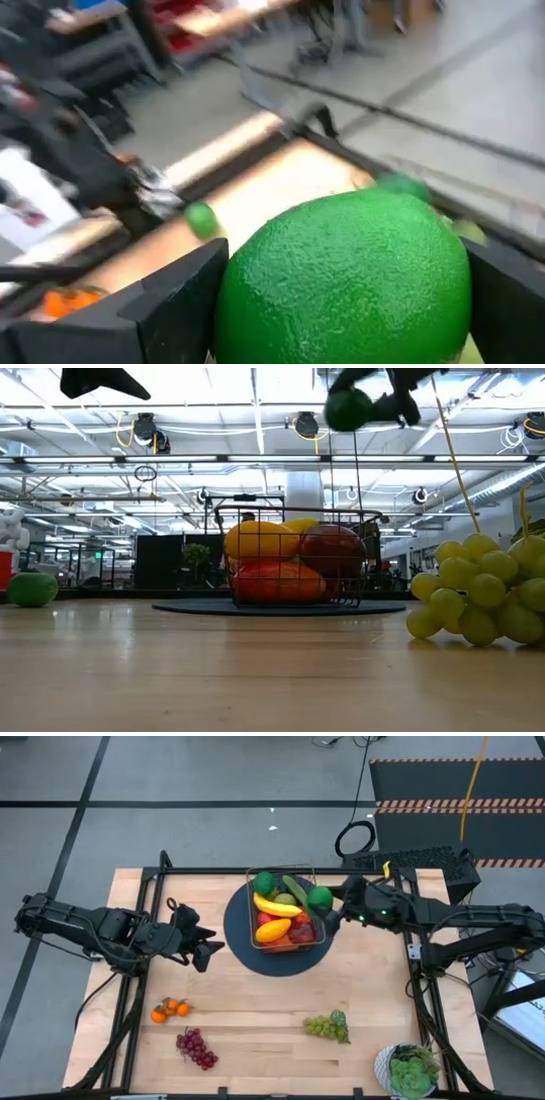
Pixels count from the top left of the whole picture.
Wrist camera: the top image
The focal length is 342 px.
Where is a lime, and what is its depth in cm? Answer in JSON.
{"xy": [345, 285], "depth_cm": 7.4}
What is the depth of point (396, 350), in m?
0.070
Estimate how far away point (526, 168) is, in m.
1.608
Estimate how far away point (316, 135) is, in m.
0.695
